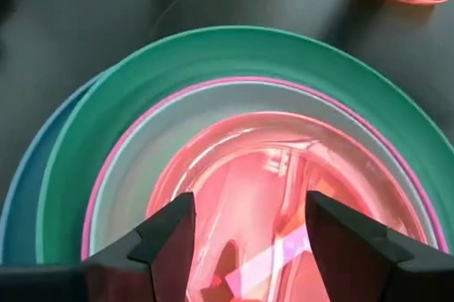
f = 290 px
Q1. As a diptych made by cutting this image in two, which panel shows the part of the pale pink-rimmed plate at 126,193, right or left?
A1. left

Q2. Is a small rightward camera yaw a good way to centre the pale pink-rimmed plate at 126,193?
A2. no

